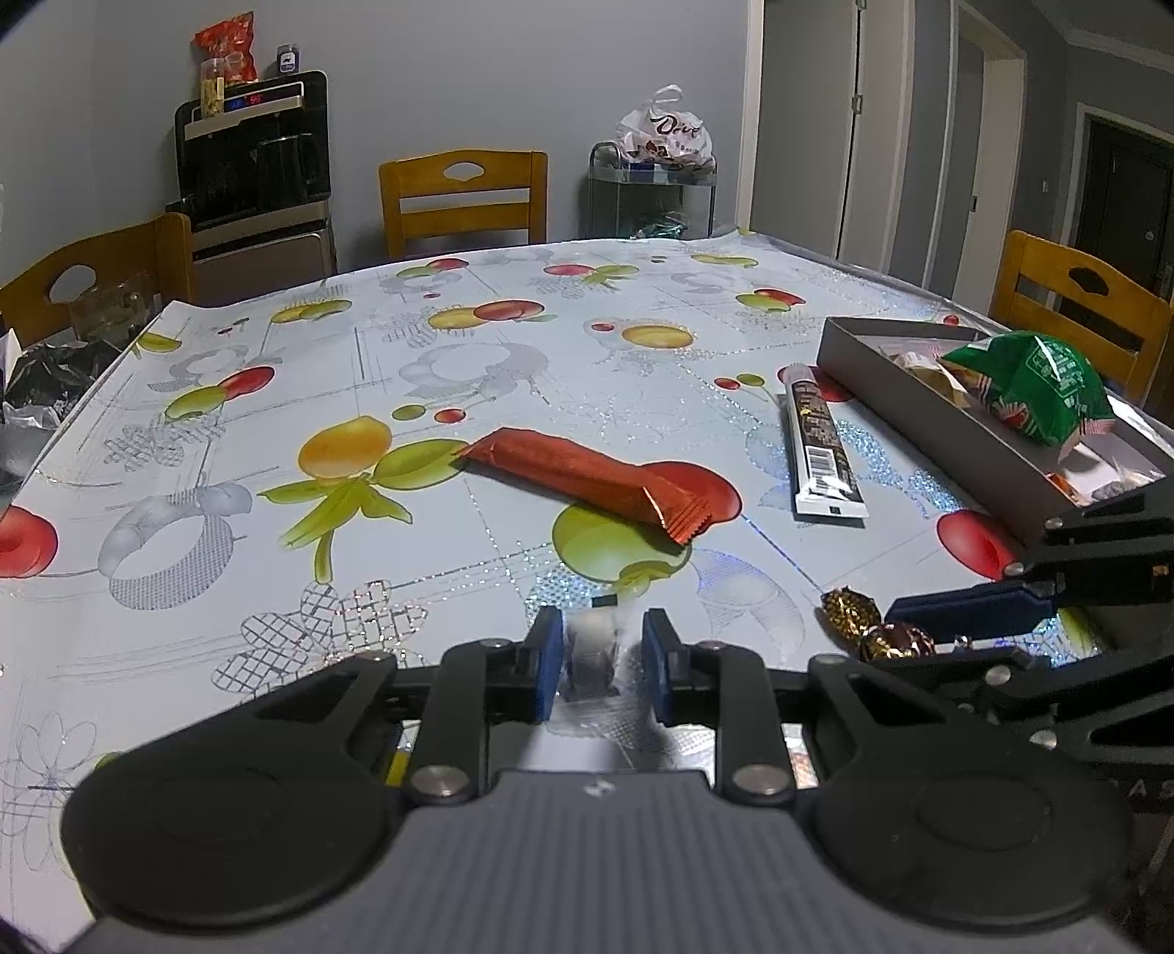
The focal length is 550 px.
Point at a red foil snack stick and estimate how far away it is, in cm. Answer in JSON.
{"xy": [621, 488], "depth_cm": 22.3}
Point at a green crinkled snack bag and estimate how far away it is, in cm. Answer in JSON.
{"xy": [1029, 379], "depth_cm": 26.1}
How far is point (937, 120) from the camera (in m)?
1.72
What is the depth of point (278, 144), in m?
0.91
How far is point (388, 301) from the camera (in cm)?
48.7
